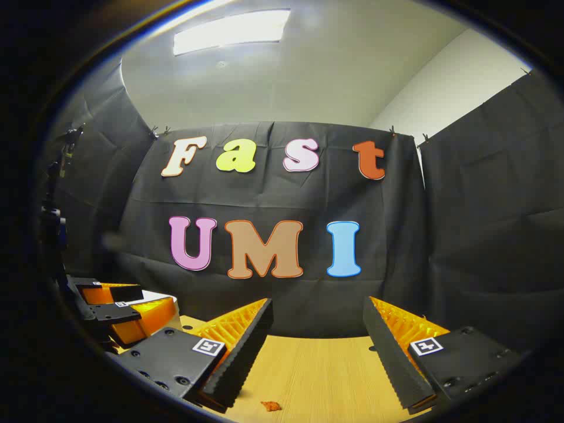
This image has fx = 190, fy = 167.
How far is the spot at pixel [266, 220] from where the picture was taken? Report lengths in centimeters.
I'd estimate 90.0cm.
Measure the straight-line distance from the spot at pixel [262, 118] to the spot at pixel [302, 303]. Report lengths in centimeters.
Estimated: 262.5cm.
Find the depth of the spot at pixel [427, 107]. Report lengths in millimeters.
The depth is 962mm.
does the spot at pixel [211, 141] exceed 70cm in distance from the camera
yes
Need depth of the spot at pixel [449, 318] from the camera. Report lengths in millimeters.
Roughly 478mm from the viewpoint.
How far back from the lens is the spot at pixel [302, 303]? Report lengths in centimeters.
It's about 75.7cm away.
